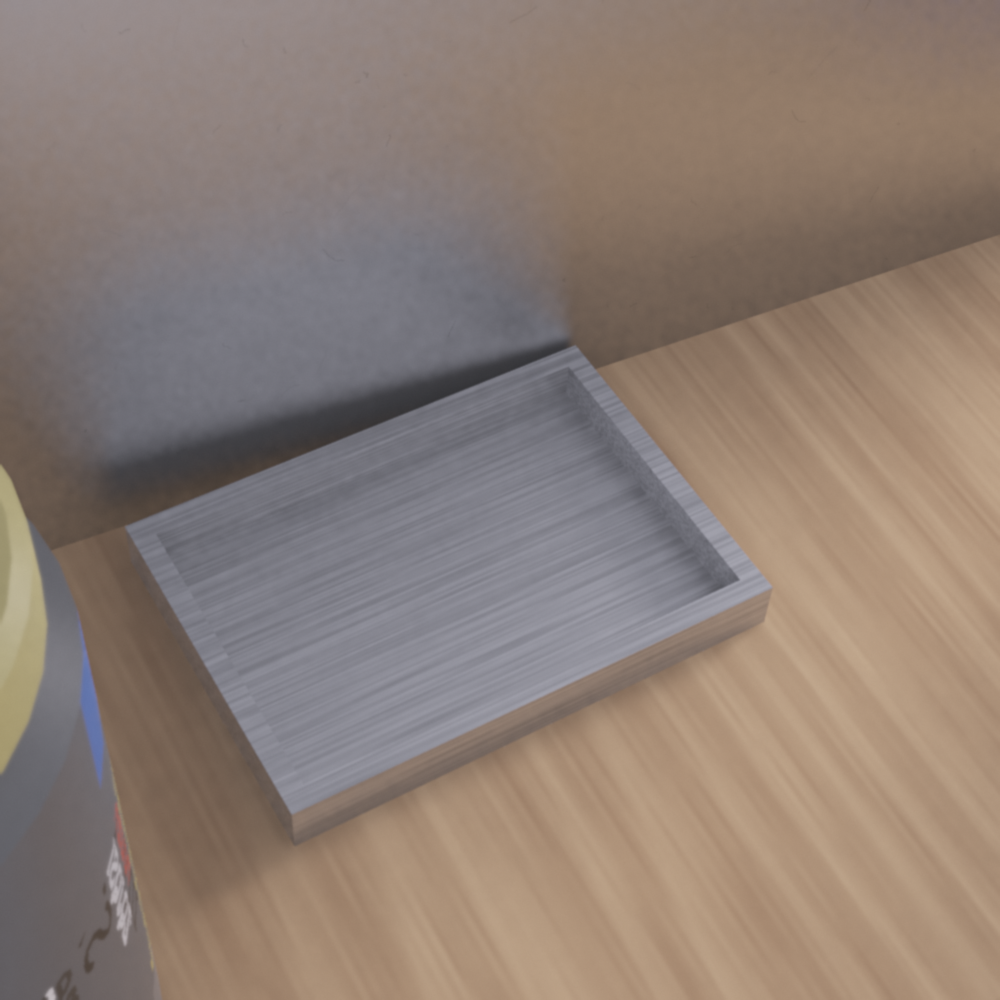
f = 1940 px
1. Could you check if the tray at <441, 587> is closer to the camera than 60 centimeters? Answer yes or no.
Yes.
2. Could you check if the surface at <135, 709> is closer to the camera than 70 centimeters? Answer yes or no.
Yes.
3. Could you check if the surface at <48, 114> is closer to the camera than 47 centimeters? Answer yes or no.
Yes.
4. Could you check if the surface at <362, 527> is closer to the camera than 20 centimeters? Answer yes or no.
No.
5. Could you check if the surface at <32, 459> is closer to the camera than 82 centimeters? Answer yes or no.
Yes.
